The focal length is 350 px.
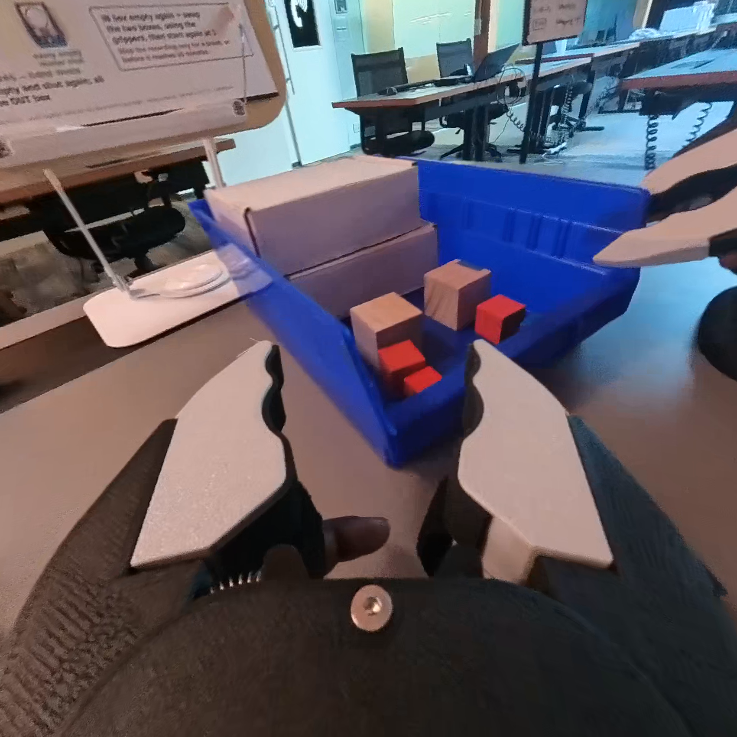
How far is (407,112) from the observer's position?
221.7 cm

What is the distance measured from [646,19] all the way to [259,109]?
7.339 meters

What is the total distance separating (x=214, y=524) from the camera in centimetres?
6.5

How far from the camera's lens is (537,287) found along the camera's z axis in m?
0.281

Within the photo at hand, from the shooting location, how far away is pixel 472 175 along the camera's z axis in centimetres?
29.5

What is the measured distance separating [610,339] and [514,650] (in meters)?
0.273

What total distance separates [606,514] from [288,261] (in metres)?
0.257

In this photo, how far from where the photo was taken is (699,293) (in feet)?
0.940

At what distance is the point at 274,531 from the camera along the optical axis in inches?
2.78

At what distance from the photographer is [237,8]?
0.333m

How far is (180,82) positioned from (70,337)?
26.9 cm

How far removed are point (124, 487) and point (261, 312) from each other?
0.808 ft

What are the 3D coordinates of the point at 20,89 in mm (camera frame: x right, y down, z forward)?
(-259, -208, 263)

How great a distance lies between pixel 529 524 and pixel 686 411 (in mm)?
209

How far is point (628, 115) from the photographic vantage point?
4448 millimetres

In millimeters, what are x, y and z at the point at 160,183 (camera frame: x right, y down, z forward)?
(-798, -713, 1353)

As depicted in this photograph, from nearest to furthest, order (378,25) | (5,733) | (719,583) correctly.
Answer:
(5,733)
(719,583)
(378,25)

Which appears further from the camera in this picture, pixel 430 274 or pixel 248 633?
pixel 430 274

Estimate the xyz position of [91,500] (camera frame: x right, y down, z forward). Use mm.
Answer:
(-162, 77, 208)

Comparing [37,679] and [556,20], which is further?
[556,20]

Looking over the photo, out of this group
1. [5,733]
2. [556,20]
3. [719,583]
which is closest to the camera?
[5,733]

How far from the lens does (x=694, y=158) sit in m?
0.199
